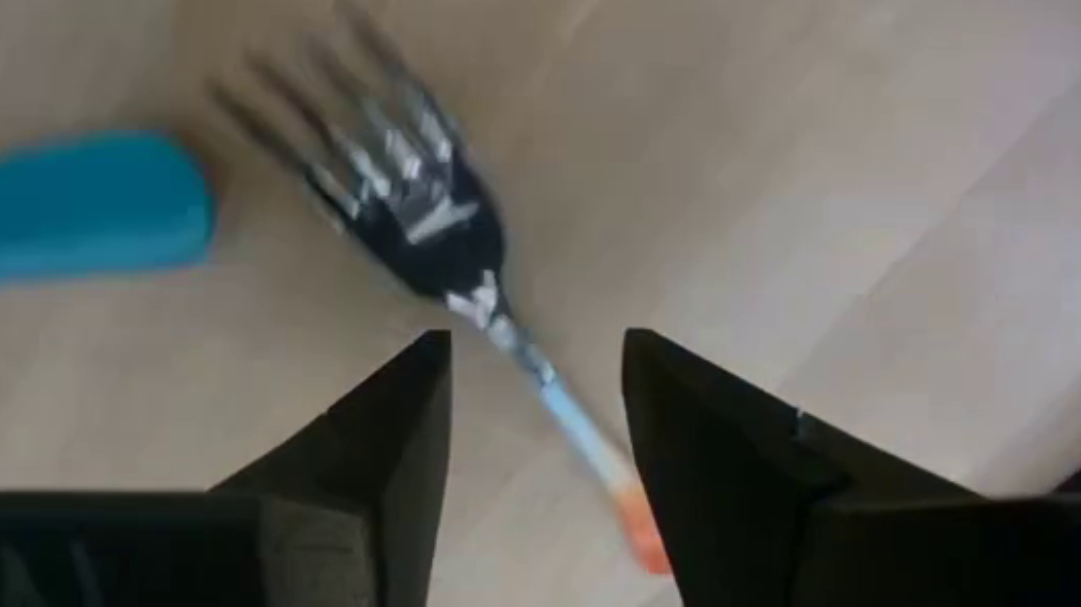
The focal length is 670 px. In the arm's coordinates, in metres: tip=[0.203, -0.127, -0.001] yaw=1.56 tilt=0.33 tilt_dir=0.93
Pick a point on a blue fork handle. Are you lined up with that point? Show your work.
Blue fork handle: at (5, 217)
Where the gripper would land: (519, 322)
Gap right in the picture ≈ -0.068 m
Gap up in the picture ≈ 0.033 m
Picture right, in the arm's axes = (cos(yaw), sin(yaw)) = (cos(1.56), sin(1.56)) = (0.011, 1.000)
Picture up, in the arm's axes = (-sin(yaw), cos(yaw)) = (-1.000, 0.011)
Move = gap right × picture right + gap up × picture up = -0.068 × (0.011, 1.000) + 0.033 × (-1.000, 0.011) = (-0.034, -0.068) m
Target = tip + move = (0.203, -0.127) + (-0.034, -0.068) = (0.169, -0.195) m
Length of the move = √((-0.034)² + (-0.068)²) = 0.076 m
Lined up (within 0.02 m)? 0.076 ≥ 0.02, so no
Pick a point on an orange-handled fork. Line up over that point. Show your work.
Orange-handled fork: at (416, 217)
Where the gripper would land: (519, 322)
Gap right in the picture ≈ -0.017 m
Gap up in the picture ≈ 0.024 m
Picture right, in the arm's axes = (cos(yaw), sin(yaw)) = (cos(1.56), sin(1.56)) = (0.011, 1.000)
Picture up, in the arm's axes = (-sin(yaw), cos(yaw)) = (-1.000, 0.011)
Move = gap right × picture right + gap up × picture up = -0.017 × (0.011, 1.000) + 0.024 × (-1.000, 0.011) = (-0.024, -0.017) m
Target = tip + move = (0.203, -0.127) + (-0.024, -0.017) = (0.179, -0.144) m
Length of the move = √((-0.024)² + (-0.017)²) = 0.029 m
Lined up already (within 0.02 m)? 0.029 ≥ 0.02, so no
